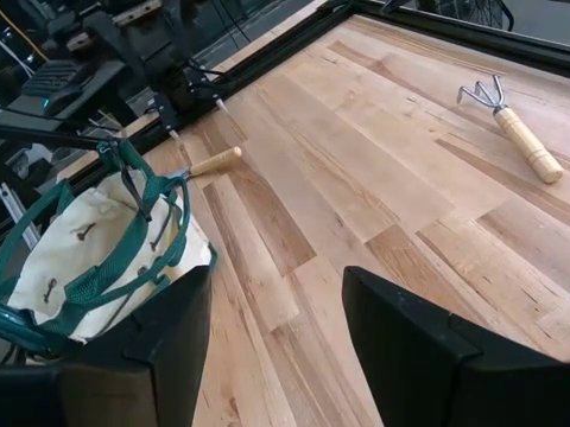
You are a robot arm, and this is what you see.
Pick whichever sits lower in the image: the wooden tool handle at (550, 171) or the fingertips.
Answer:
In the image, the fingertips appear lower than the wooden tool handle at (550, 171).
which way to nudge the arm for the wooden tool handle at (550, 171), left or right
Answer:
It's right for the wooden tool handle at (550, 171).
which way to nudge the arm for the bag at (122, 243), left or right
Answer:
It's left for the bag at (122, 243).
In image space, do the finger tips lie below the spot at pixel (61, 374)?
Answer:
No.
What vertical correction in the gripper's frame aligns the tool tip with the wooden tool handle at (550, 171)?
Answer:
Move 25 millimeters down.
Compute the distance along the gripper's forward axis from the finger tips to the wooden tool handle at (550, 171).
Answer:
About 224 millimeters along the axis.
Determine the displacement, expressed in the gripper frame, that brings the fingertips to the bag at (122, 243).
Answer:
You'd move 115 millimeters left, 80 millimeters down and 196 millimeters forward.
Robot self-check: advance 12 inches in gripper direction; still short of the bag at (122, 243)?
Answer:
no
